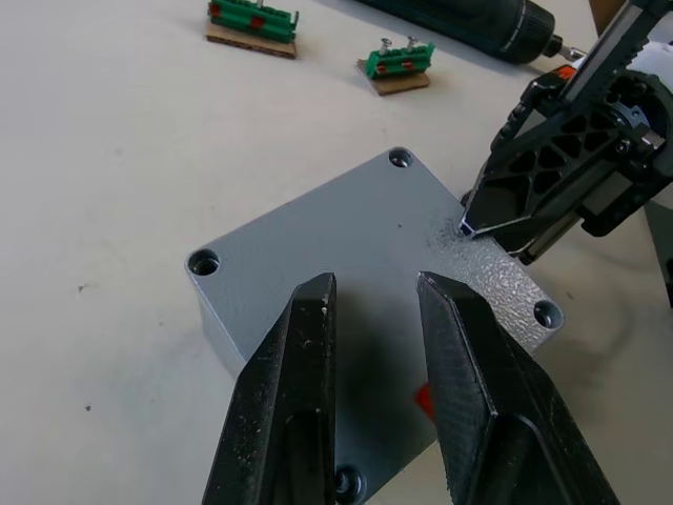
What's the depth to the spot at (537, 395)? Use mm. The depth is 62 millimeters.
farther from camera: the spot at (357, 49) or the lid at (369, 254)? I'd go with the spot at (357, 49).
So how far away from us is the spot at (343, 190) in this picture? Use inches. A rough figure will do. Close to 5 inches.
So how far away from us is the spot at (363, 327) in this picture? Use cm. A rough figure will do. 10 centimeters or so.
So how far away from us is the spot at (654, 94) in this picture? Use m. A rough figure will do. Its depth is about 0.14 meters.
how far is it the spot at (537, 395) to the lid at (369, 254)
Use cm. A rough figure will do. ~6 centimeters
